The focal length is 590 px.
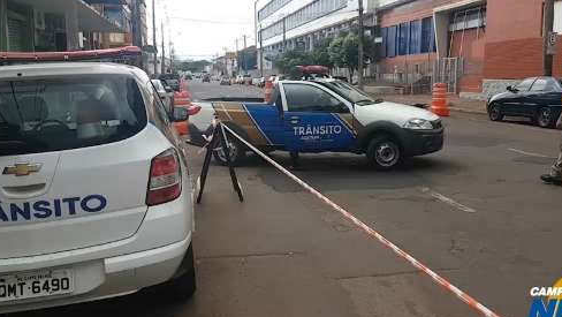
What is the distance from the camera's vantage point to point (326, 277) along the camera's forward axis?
4.86 m

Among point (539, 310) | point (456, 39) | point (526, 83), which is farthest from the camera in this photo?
point (456, 39)

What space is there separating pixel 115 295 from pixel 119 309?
712mm

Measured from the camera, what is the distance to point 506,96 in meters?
19.1

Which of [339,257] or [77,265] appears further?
[339,257]

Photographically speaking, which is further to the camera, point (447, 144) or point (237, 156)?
point (447, 144)

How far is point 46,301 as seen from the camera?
3.48 m

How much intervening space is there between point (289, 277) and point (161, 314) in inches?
45.3

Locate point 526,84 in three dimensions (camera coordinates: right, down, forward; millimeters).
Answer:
(7694, -2307, 18495)

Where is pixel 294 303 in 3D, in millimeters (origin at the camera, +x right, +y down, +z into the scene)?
(96, 1046, 4314)

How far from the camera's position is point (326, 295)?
4.46 metres

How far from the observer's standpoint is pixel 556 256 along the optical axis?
5.34m

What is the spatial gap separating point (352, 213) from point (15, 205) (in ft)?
14.2

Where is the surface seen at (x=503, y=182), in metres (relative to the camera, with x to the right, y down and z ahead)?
(3.26, 0.35, 8.70)

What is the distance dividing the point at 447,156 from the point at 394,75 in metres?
36.2

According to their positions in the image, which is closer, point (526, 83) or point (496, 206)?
point (496, 206)

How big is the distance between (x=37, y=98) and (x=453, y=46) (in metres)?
38.1

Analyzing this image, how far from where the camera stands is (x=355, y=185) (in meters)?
8.66

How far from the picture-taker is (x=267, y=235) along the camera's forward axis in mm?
6102

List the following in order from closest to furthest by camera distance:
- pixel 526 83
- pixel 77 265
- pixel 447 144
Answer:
pixel 77 265, pixel 447 144, pixel 526 83

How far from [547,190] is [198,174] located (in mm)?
5241

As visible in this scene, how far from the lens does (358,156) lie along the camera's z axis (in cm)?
1135

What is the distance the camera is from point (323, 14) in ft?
223
